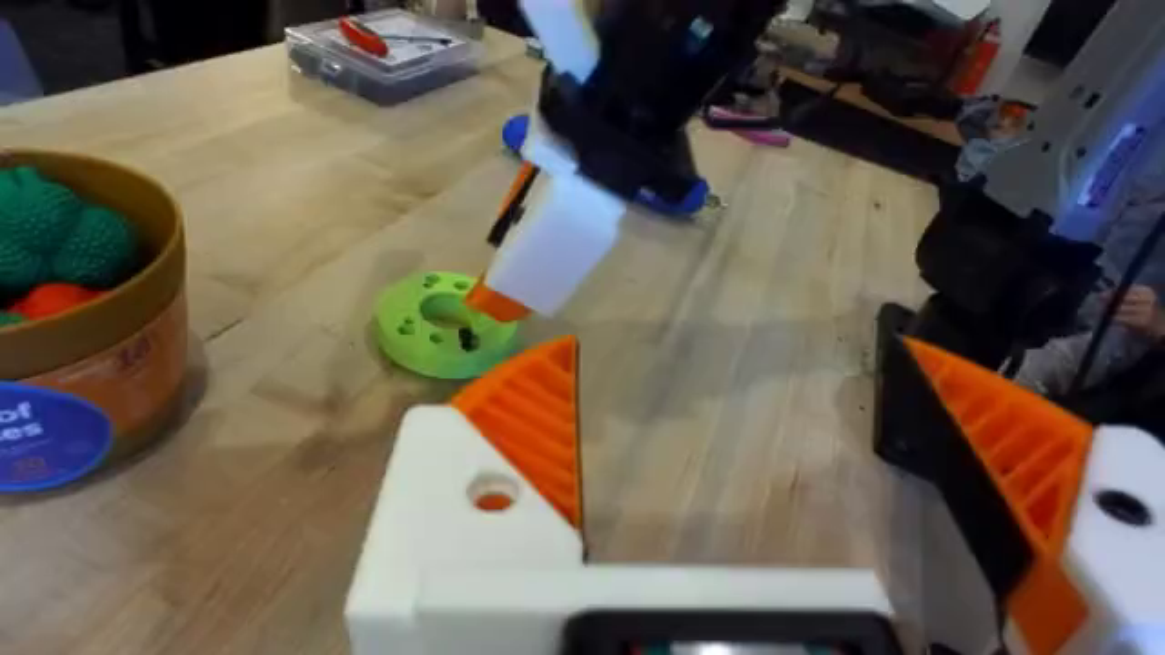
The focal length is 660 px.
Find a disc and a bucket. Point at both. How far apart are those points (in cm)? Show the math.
Disc: at (445, 324), depth ≈ 42.9 cm
Bucket: at (91, 346), depth ≈ 25.2 cm
Offset in the image plane ≈ 10.0 cm
Depth offset = 42.9 − 25.2 = 17.7 cm
Straight-line distance = √(offset in the image plane² + depth offset²) = √(10.0² + 17.7²) = 20.3 cm
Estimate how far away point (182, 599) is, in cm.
26.6
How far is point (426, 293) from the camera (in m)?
0.425
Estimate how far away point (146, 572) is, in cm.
27.1
